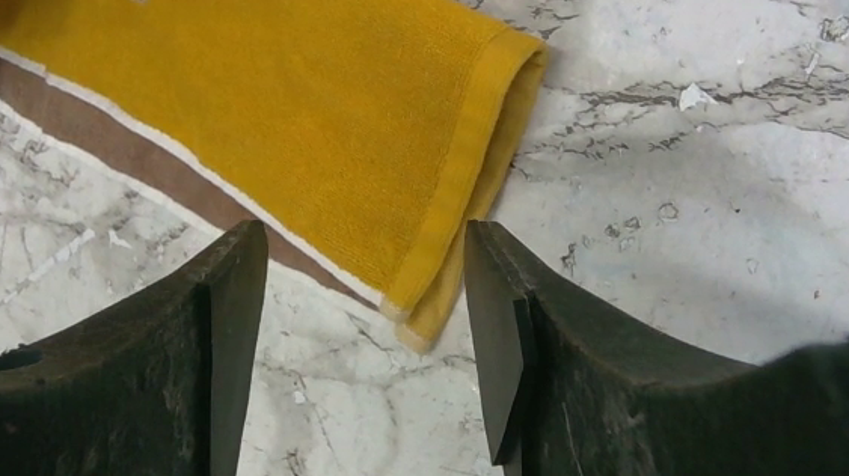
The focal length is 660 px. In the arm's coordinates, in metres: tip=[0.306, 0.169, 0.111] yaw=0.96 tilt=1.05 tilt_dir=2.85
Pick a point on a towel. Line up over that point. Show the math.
Towel: at (323, 83)
Spot straight below the gripper: (508, 223)
Offset right in the image ~ -0.073 m
Offset up in the image ~ 0.057 m
Image right, in the arm's axes = (cos(yaw), sin(yaw)) = (cos(0.96), sin(0.96)) = (0.574, 0.819)
Image up, in the arm's axes = (-sin(yaw), cos(yaw)) = (-0.819, 0.574)
Move = offset right * image right + offset up * image up = -0.073 * (0.574, 0.819) + 0.057 * (-0.819, 0.574) = (-0.089, -0.027) m
Goal = tip + move = (0.306, 0.169) + (-0.089, -0.027) = (0.217, 0.142) m
Length of the move = sqrt((-0.089)**2 + (-0.027)**2) = 0.093 m
Lined up before moving (within 0.02 m)? 0.093 >= 0.02, so no
